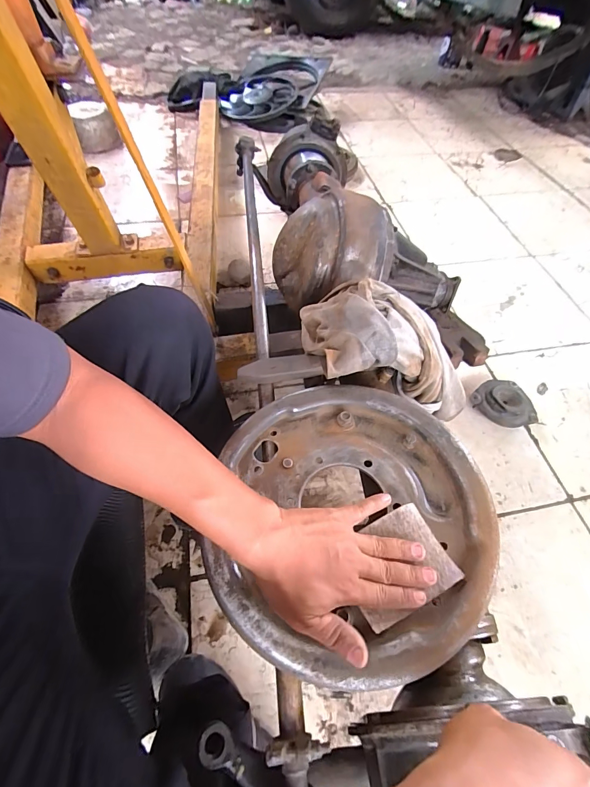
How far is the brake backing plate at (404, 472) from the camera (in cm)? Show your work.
Edge pixels: (348, 385), (348, 692)
Physical size ≈ 32.7 cm
Size in pixels = 692 − 385 = 307 px
Focal length ≈ 360 px
Distance = focal length × physical size ÷ size in pixels = 360 × 32.7 ÷ 307 = 38.3 cm
